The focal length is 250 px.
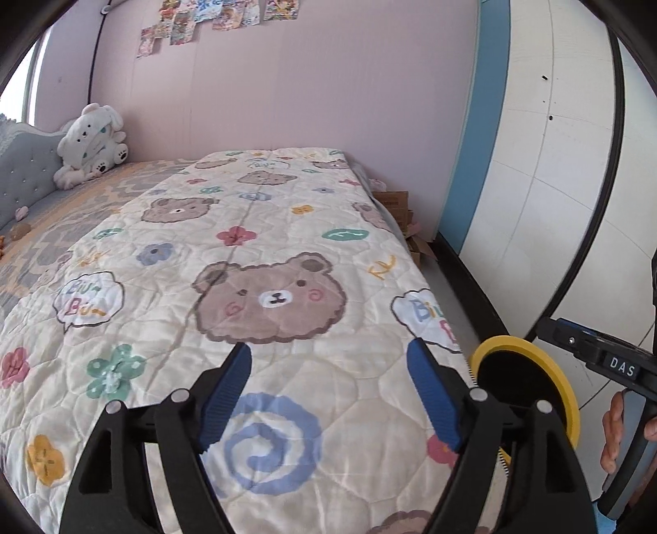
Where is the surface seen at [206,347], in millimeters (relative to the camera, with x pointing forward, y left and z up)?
(269, 145, -81)

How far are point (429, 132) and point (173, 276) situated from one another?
1.629 m

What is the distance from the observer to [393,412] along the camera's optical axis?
0.225 m

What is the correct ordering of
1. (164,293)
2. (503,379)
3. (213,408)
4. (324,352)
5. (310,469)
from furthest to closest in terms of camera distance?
(503,379) → (164,293) → (324,352) → (310,469) → (213,408)

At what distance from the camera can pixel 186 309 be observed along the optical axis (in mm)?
305

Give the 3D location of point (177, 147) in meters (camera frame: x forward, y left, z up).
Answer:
(1.383, 1.078, 0.943)

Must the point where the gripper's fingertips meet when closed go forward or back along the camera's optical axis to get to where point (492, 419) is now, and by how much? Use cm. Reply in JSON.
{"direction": "back", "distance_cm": 7.3}

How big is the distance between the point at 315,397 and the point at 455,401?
188 millimetres

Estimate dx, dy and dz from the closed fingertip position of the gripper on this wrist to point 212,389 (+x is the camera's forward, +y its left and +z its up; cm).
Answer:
(-5.7, 3.9, -0.3)

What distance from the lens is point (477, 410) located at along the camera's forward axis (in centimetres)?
6.2

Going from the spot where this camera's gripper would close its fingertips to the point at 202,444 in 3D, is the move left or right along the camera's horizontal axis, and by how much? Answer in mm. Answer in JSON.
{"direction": "left", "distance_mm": 37}

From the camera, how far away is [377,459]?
0.593 feet

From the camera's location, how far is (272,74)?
1.144 m

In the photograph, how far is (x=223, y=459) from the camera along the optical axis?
0.164m

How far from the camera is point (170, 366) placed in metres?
0.234

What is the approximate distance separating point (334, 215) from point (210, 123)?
1.367 m

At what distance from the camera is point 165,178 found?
96.7cm

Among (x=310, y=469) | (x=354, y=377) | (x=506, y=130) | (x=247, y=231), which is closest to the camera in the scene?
(x=310, y=469)

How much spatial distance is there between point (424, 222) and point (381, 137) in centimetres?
69.2

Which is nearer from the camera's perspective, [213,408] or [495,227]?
[213,408]

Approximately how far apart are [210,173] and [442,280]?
1.466 meters

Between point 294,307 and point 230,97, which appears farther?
point 230,97

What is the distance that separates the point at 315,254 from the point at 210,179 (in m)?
0.724

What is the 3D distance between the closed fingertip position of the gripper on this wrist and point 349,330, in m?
0.191

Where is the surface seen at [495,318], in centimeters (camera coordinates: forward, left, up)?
(99.3, -79.0, -18.3)

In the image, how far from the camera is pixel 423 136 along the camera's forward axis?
4.452ft
